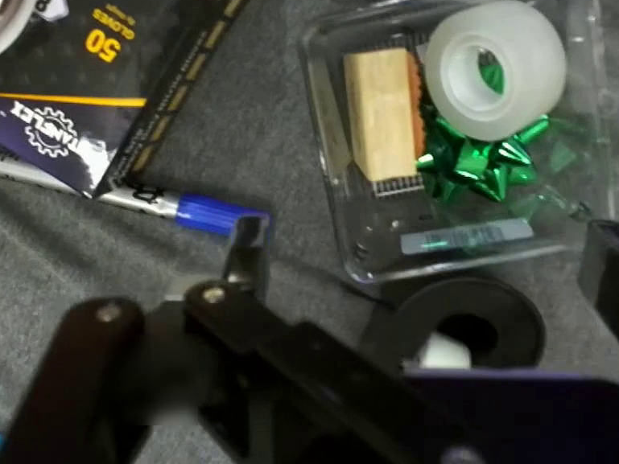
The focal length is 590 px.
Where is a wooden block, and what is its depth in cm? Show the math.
Location: (383, 111)
Edges: (377, 51), (391, 178)
Apparent span = sqrt((391 - 377)^2 + (178 - 51)^2) = 128 px
Real span: about 5.3 cm
Distance from the camera = focal length * real span / apparent span = 590 * 5.3 / 128 = 24.4 cm
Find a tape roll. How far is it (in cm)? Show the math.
Location: (501, 28)
Edges: (435, 105), (554, 28)
Apparent span = sqrt((554 - 435)^2 + (105 - 28)^2) = 142 px
Real span: about 5.2 cm
Distance from the camera = focal length * real span / apparent span = 590 * 5.2 / 142 = 21.6 cm
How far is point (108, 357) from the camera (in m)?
0.095
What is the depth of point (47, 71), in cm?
23.3
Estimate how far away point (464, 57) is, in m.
0.233
